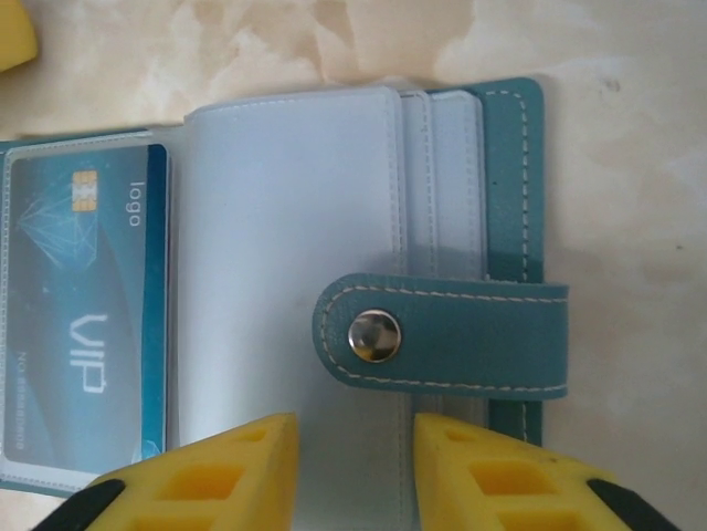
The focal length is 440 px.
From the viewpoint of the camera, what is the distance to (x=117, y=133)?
0.12 metres

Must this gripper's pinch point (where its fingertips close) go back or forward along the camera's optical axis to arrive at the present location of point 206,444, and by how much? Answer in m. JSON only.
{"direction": "back", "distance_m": 0.018}

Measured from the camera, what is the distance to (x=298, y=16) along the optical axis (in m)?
0.11

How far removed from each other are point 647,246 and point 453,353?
46 mm

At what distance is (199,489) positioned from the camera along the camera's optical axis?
0.07m

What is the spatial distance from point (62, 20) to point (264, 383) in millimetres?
131

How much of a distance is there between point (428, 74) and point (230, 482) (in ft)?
0.31

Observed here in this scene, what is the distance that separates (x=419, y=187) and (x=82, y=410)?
0.346 feet

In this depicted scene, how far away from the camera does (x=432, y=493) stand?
0.243ft

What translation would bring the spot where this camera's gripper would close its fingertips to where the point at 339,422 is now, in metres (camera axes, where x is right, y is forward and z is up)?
(-0.004, 0.001, 0.002)

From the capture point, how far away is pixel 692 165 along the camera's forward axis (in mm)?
85

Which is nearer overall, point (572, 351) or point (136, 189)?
point (572, 351)

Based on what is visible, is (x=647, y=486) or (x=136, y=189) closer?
(x=647, y=486)

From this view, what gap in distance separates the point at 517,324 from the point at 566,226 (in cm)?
2.7

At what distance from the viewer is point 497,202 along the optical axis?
9.2cm

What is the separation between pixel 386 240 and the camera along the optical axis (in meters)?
0.09

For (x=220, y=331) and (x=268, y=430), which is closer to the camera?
(x=268, y=430)

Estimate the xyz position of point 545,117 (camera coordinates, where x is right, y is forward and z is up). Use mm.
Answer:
(41, 93, 33)

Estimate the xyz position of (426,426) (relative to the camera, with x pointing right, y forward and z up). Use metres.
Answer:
(0.014, 0.082, -0.030)

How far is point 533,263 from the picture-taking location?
0.297 feet

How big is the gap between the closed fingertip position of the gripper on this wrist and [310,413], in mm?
11

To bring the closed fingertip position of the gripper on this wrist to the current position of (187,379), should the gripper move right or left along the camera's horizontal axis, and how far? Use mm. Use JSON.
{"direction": "left", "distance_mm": 41}

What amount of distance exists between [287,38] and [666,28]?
0.277 feet

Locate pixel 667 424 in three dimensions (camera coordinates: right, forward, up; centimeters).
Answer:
(6.2, 8.5, -3.1)

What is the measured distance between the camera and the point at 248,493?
61 mm
